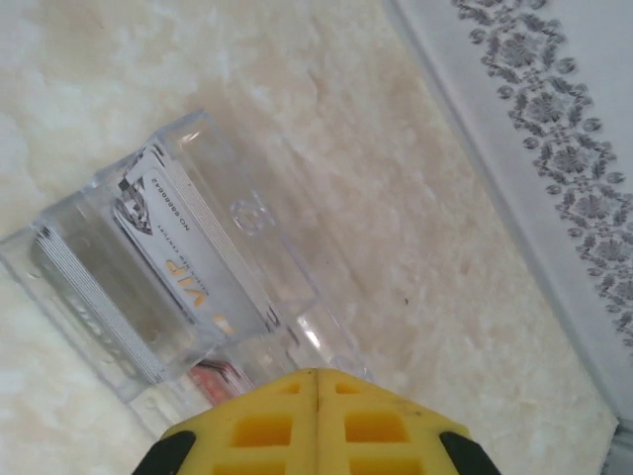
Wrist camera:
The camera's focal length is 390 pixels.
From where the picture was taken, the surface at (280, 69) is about 29.6 centimeters away.
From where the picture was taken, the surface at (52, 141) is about 21.6 centimeters away.
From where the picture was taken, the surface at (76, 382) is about 21.4 centimeters away.
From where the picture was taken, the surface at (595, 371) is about 51.5 centimeters away.
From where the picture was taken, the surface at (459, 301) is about 38.2 centimeters away.
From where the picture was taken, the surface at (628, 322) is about 45.9 centimeters away.
